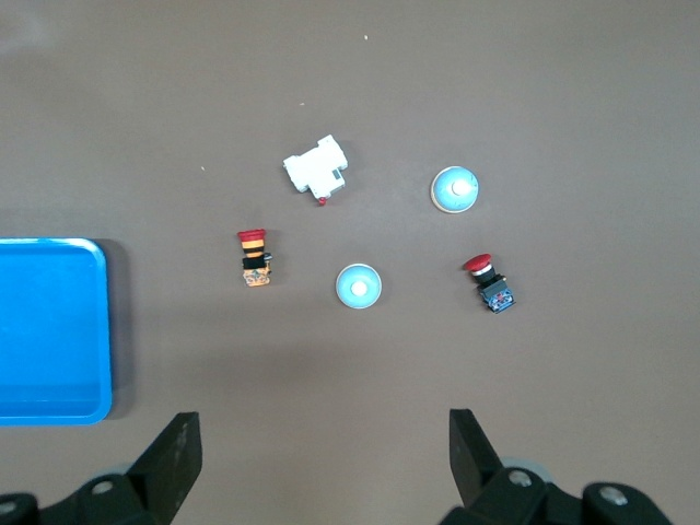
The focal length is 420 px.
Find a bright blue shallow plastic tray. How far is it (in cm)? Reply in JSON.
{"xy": [55, 306], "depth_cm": 60.6}
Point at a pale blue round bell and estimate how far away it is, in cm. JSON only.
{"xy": [455, 185], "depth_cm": 56.9}
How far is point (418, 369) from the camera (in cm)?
61.1
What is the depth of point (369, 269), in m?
0.584
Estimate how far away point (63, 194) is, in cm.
60.0
